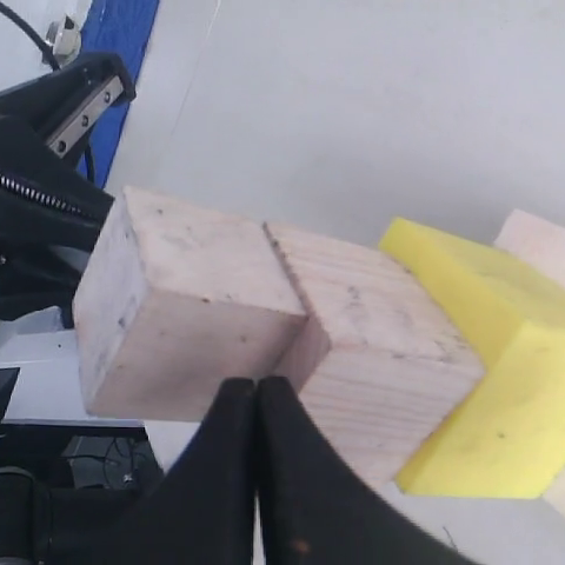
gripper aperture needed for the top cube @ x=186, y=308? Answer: About 57 millimeters.
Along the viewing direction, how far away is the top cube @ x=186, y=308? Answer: About 122 millimeters.
